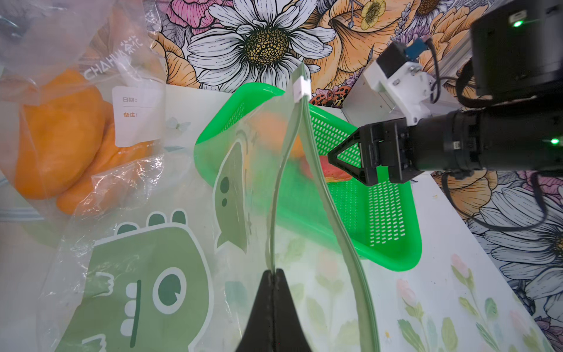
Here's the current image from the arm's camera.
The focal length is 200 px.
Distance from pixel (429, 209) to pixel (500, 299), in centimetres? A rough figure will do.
Close to 21 cm.
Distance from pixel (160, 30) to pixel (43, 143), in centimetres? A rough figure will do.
Close to 29 cm.
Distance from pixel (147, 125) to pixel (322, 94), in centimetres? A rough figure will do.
Close to 50 cm.
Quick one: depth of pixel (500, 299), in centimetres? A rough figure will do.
That's 43 cm.
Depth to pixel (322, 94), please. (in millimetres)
That's 612 mm.
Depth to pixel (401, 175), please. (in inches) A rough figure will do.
Looks like 9 in.
